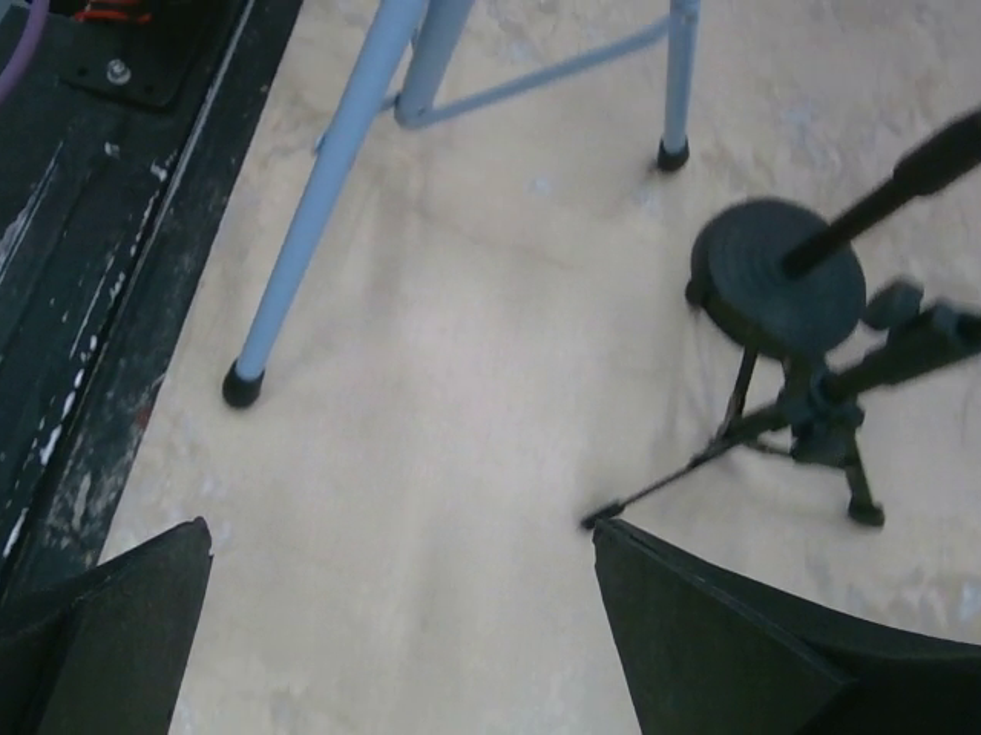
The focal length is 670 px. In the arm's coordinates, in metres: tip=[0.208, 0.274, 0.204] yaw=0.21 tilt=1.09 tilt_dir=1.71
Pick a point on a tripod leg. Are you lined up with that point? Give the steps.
Tripod leg: pixel (862, 509)
Where the gripper would land, going straight down: (352, 583)
Offset right in the picture ~ 0.274 m
Offset up in the picture ~ 0.036 m
Picture right, in the arm's axes = (cos(yaw), sin(yaw)) = (cos(0.21), sin(0.21)) = (0.978, 0.208)
Picture up, in the arm's axes = (-sin(yaw), cos(yaw)) = (-0.208, 0.978)
Move = offset right * picture right + offset up * picture up = 0.274 * (0.978, 0.208) + 0.036 * (-0.208, 0.978) = (0.260, 0.092) m
Target = tip + move = (0.208, 0.274) + (0.260, 0.092) = (0.468, 0.366) m
Distance to move = sqrt(0.260**2 + 0.092**2) = 0.276 m
Lined up (within 0.02 m)? 0.276 >= 0.02, so no
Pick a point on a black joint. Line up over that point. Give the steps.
Black joint: pixel (239, 389)
Where the gripper would land, going straight down: (352, 583)
Offset right in the picture ~ -0.060 m
Offset up in the picture ~ 0.094 m
Picture right, in the arm's axes = (cos(yaw), sin(yaw)) = (cos(0.21), sin(0.21)) = (0.978, 0.208)
Picture up, in the arm's axes = (-sin(yaw), cos(yaw)) = (-0.208, 0.978)
Move = offset right * picture right + offset up * picture up = -0.060 * (0.978, 0.208) + 0.094 * (-0.208, 0.978) = (-0.078, 0.079) m
Target = tip + move = (0.208, 0.274) + (-0.078, 0.079) = (0.130, 0.353) m
Distance to move = sqrt((-0.078)**2 + 0.079**2) = 0.111 m
Lined up before the move (within 0.02 m)? 0.111 >= 0.02, so no
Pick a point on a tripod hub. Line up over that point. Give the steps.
Tripod hub: pixel (780, 314)
Where the gripper would land, going straight down: (352, 583)
Offset right in the picture ~ 0.250 m
Offset up in the picture ~ 0.150 m
Picture right, in the arm's axes = (cos(yaw), sin(yaw)) = (cos(0.21), sin(0.21)) = (0.978, 0.208)
Picture up, in the arm's axes = (-sin(yaw), cos(yaw)) = (-0.208, 0.978)
Move = offset right * picture right + offset up * picture up = 0.250 * (0.978, 0.208) + 0.150 * (-0.208, 0.978) = (0.213, 0.199) m
Target = tip + move = (0.208, 0.274) + (0.213, 0.199) = (0.421, 0.473) m
Distance to move = sqrt(0.213**2 + 0.199**2) = 0.291 m
Lined up before the move (within 0.02 m)? 0.291 >= 0.02, so no
